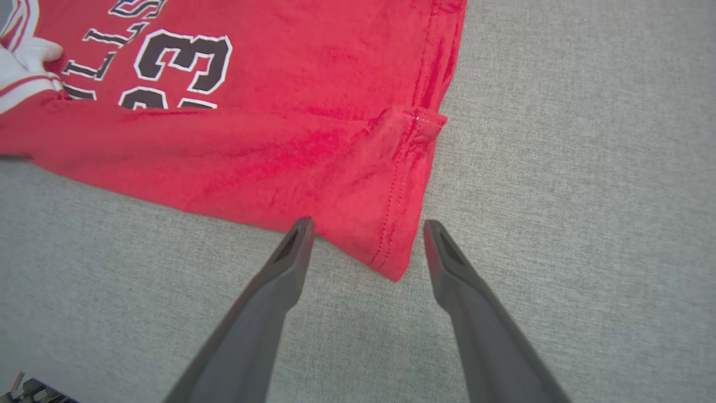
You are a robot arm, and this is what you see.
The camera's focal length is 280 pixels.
- estimated depth of pixel (541, 204): 147 millimeters
- pixel (89, 246) depth estimate: 177 millimeters
- camera depth of pixel (306, 51): 180 millimeters
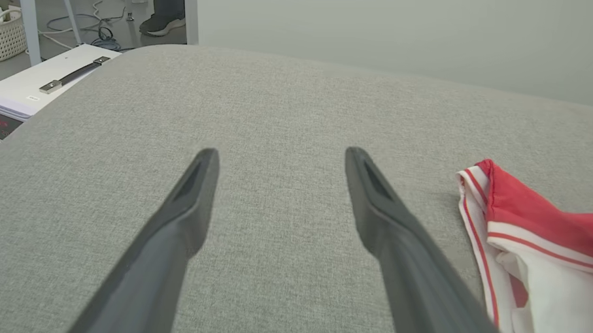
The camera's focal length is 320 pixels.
- estimated depth of pixel (554, 134): 399 millimeters
- pixel (559, 216) depth estimate: 261 millimeters
- camera depth of pixel (156, 48): 477 millimeters
